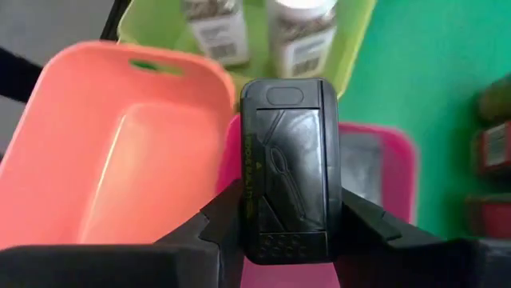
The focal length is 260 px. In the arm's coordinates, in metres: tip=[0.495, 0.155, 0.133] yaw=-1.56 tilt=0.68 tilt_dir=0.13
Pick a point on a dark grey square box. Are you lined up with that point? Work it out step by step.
Dark grey square box: at (289, 160)
Going straight down, the gripper lands at: (283, 189)
Gap right in the picture ~ 0.002 m
Gap up in the picture ~ 0.004 m
Picture right, in the arm's axes = (cos(yaw), sin(yaw)) = (cos(-1.56), sin(-1.56)) = (0.011, -1.000)
Picture up, in the arm's axes = (-sin(yaw), cos(yaw)) = (1.000, 0.011)
Move = gap right * picture right + gap up * picture up = 0.002 * (0.011, -1.000) + 0.004 * (1.000, 0.011) = (0.004, -0.002) m
Target = tip + move = (0.495, 0.155) + (0.004, -0.002) = (0.499, 0.153) m
Distance to move = sqrt(0.004**2 + (-0.002)**2) = 0.004 m
Lined up (within 0.02 m)? 0.004 < 0.02, so yes
